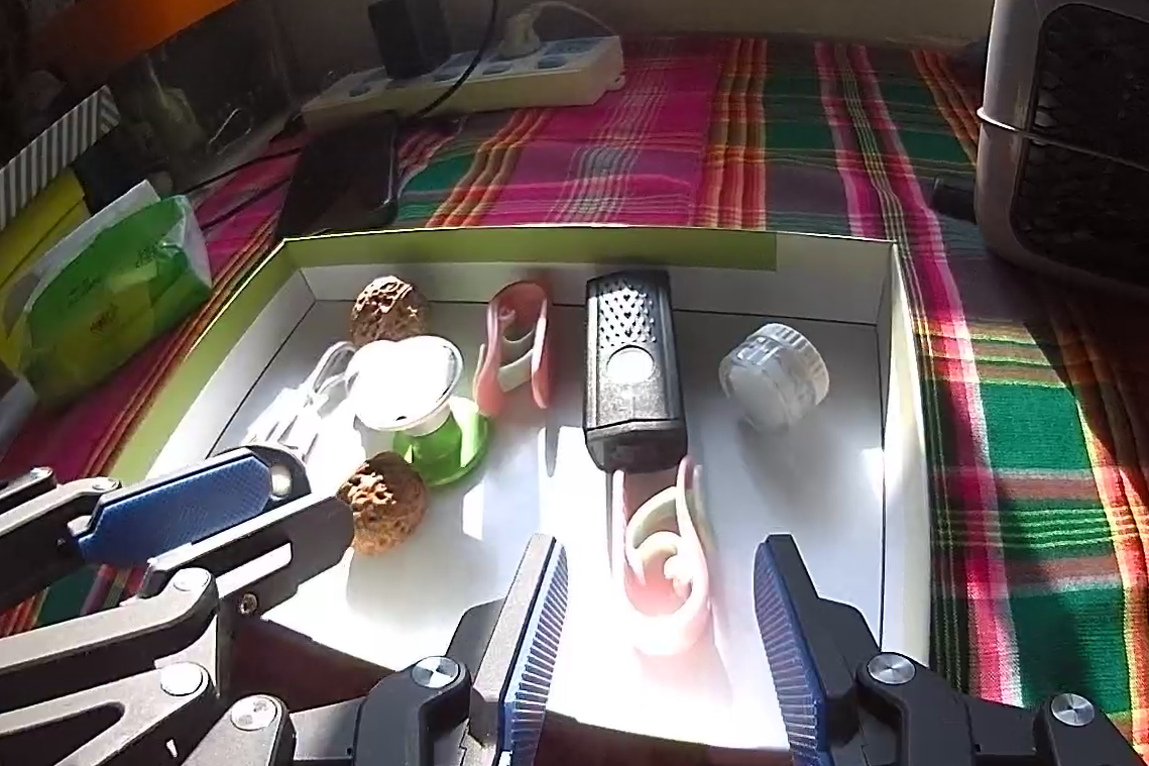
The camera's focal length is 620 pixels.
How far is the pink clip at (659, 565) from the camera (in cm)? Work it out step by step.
True size ≈ 3.9 cm
Edge pixels: (653, 496), (669, 655)
Size in the image = √((669 − 653)² + (655 − 496)²) = 160 px
Depth = focal length × true size / size in the image = 620 × 3.9 / 160 = 15.1 cm
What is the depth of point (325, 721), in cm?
7.0
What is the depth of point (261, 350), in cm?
22.0
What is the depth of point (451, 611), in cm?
15.2
